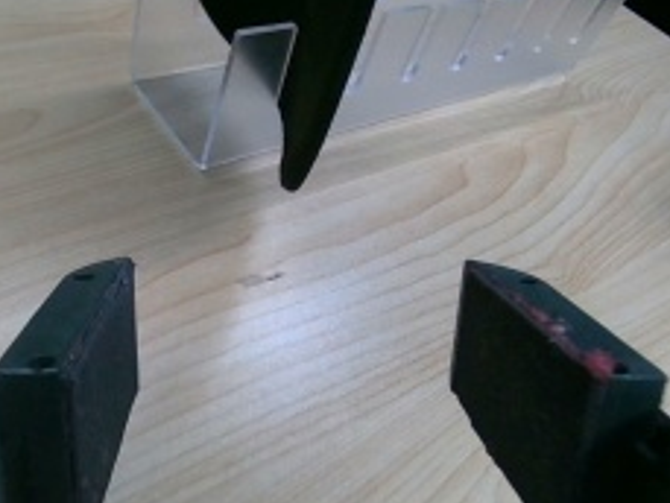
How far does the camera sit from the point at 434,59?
324 mm

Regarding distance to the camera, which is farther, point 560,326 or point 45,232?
point 45,232

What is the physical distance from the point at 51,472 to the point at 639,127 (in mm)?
439

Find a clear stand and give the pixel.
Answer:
(226,89)

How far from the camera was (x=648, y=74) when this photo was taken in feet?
1.620

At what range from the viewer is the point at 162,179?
0.254 m

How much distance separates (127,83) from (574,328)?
0.254 metres

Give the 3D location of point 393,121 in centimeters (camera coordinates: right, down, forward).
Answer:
(2.9, -6.8, 34.3)

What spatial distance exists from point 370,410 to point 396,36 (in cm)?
16.3

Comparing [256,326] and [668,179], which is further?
[668,179]

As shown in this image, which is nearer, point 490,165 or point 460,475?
point 460,475

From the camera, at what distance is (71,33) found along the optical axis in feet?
0.969

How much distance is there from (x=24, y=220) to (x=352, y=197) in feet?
0.461

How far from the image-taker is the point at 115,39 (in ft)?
1.002

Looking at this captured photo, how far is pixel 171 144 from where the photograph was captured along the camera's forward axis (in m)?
0.270

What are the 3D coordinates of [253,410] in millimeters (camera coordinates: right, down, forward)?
(-27, 52, 203)

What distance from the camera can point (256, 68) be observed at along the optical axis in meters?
0.238

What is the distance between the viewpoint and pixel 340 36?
0.184 metres
